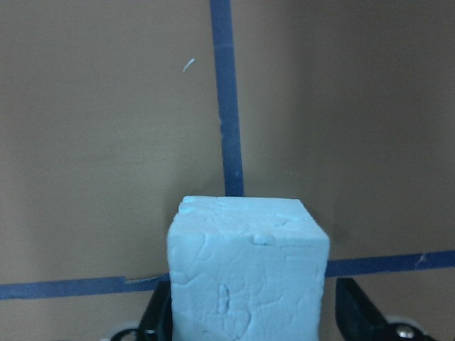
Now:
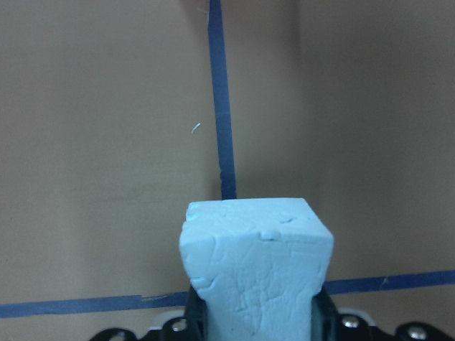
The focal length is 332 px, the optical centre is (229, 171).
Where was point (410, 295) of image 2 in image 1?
[450, 275]
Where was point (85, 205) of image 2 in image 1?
[50, 167]
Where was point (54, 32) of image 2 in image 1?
out of view
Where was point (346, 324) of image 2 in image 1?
on the gripper
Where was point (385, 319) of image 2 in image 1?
[419, 303]
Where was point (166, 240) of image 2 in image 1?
[153, 210]
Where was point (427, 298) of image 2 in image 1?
out of view
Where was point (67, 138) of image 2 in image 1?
[21, 79]
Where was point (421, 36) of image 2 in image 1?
out of view
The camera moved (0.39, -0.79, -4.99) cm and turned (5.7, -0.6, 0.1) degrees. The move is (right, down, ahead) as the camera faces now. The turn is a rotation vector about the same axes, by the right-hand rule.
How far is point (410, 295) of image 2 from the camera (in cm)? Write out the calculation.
In image 1: (450, 275)
Lens distortion: small
With the camera's turn undone = (450, 275) rotated by (-5.7, 0.6, -0.1) degrees = (464, 313)
Disparity in x = 464 − 410 = 54 px
Pixels from centre = 464 − 229 = 235 px
Depth = (focal length × move right − pixels from centre × move ahead) / disparity = (332 × 0.39 − 235 × (-4.99)) / 54 = (129.48 − (-1172.65)) / 54 = 1302.13 / 54 = 24.1 cm
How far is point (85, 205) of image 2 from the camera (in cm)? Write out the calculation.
In image 1: (50, 167)
Lens distortion: small
With the camera's turn undone = (50, 167) rotated by (-5.7, 0.6, -0.1) degrees = (54, 200)
Disparity in x = 54 − 85 = -31 px
Pixels from centre = 54 − 229 = -175 px
Depth = (focal length × move right − pixels from centre × move ahead) / disparity = (332 × 0.39 − (-175) × (-4.99)) / (-31) = (129.48 − 873.25) / (-31) = -743.77 / (-31) = 24.0 cm
